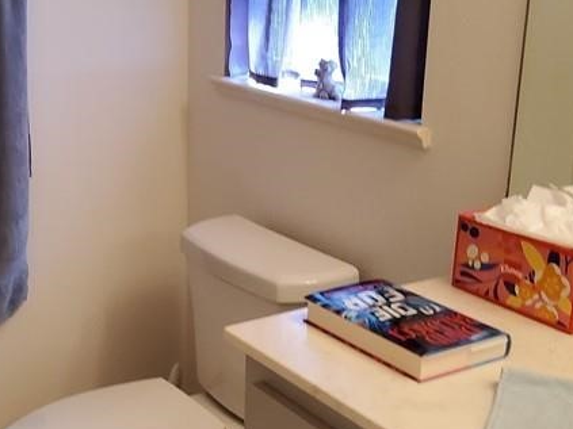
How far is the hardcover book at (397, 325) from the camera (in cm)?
144.9
